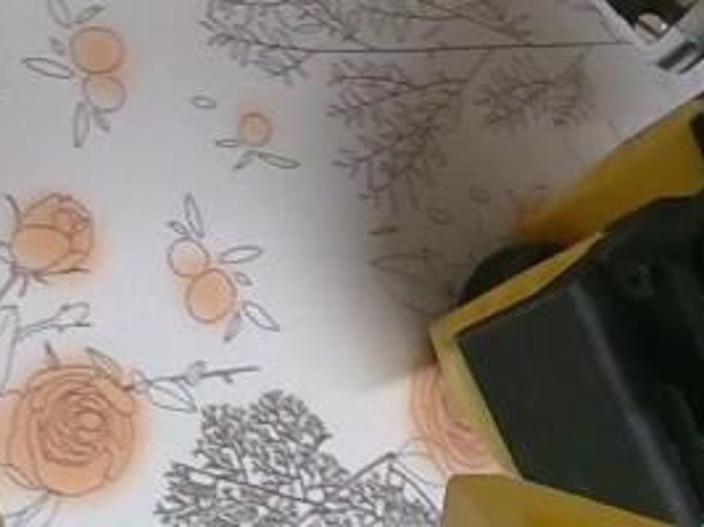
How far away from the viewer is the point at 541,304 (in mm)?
197

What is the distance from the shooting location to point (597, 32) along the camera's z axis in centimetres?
32.3

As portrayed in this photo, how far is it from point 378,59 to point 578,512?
0.199 meters

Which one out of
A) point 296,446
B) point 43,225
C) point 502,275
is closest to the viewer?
point 43,225

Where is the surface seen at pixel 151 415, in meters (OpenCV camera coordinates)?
(-0.043, 0.032, 0.221)

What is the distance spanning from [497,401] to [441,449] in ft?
0.159

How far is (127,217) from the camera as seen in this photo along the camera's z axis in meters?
0.224

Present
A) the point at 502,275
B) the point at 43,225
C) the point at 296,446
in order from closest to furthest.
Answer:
the point at 43,225, the point at 296,446, the point at 502,275

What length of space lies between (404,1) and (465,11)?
0.021m

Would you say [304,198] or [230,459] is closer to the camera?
[230,459]

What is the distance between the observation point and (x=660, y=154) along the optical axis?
0.822 feet

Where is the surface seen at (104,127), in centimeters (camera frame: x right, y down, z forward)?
(-5.5, -3.0, 22.3)

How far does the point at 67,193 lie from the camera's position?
21.6 cm

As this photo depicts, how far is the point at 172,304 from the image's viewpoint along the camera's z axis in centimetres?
22.7

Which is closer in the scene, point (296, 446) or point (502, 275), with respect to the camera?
point (296, 446)

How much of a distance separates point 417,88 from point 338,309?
0.219ft

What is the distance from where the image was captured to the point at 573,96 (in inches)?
12.28

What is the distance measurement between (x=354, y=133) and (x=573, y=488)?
0.099 m

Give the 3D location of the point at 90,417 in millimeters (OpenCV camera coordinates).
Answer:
(-54, 32, 213)

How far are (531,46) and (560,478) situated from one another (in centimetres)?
13.6

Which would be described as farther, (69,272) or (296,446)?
(296,446)

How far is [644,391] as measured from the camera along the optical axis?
20.1 cm

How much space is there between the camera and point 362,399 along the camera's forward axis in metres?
0.253
